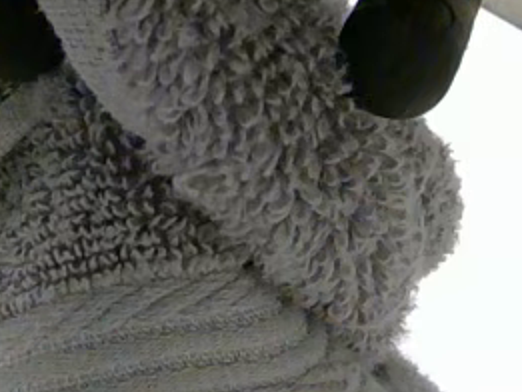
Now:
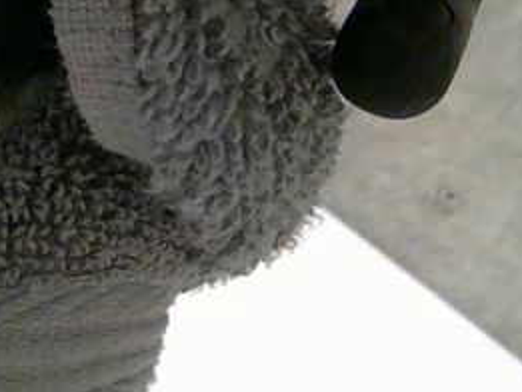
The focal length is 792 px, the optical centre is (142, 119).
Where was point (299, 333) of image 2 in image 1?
out of view
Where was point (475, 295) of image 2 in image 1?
out of view
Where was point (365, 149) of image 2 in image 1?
out of view
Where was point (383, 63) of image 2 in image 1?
on the gripper
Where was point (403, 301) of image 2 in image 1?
out of view
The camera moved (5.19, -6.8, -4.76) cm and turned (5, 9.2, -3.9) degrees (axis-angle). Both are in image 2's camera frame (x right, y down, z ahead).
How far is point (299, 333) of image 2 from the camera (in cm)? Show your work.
In image 1: out of view, so can't triangulate
Depth by eye ≈ 56.1 cm
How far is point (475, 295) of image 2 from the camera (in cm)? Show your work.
In image 1: out of view, so can't triangulate
Depth by eye ≈ 65.5 cm
